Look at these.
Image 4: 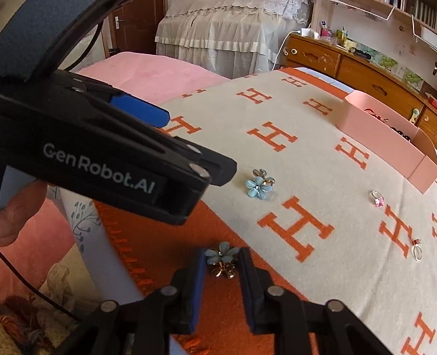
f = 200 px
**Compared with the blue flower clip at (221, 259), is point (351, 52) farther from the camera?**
Yes

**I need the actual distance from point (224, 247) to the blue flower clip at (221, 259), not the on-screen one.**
It comes to 0.9 centimetres.

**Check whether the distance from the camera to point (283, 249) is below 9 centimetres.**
No

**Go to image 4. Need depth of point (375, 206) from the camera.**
About 15.5 centimetres from the camera.

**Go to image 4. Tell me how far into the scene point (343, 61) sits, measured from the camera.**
76.5 centimetres or so.

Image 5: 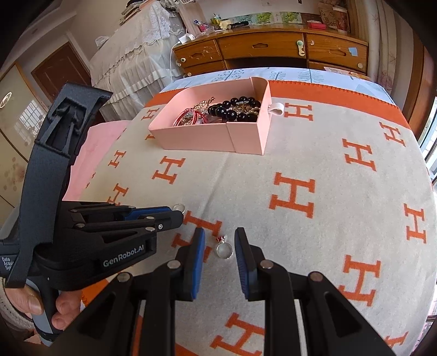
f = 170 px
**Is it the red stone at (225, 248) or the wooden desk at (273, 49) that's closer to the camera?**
The nearer one is the red stone.

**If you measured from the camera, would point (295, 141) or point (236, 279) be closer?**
Going with point (236, 279).

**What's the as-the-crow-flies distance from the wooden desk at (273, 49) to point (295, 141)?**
It's about 81.5 centimetres.

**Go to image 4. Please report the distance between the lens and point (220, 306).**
It's roughly 10.2 centimetres from the lens.

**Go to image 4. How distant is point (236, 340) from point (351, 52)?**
Best guess: 152.4 centimetres.

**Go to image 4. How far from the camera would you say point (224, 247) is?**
The camera is 12.3 centimetres from point (224, 247).

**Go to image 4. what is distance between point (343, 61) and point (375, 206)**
~101.6 centimetres

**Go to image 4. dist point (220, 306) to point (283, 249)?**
About 5.9 centimetres apart.

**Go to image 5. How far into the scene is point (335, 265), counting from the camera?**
The camera is 11.1 centimetres from point (335, 265).

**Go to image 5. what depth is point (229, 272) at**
Looks like 14.0 centimetres.

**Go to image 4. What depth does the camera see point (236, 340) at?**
The camera is 8.7 centimetres from point (236, 340).

